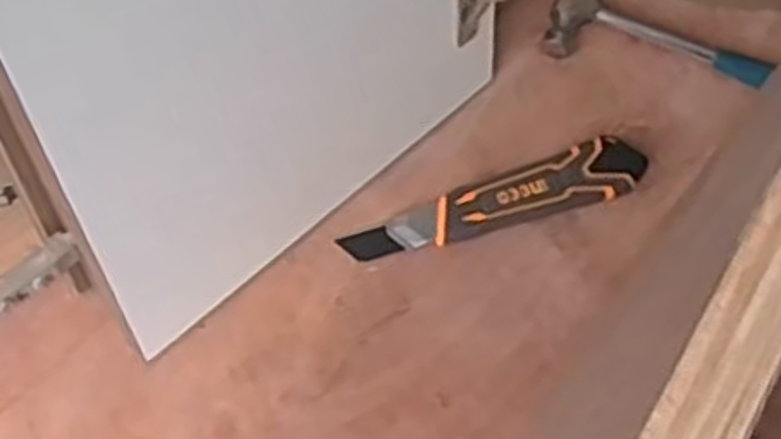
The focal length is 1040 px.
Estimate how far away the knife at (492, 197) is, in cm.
77.1
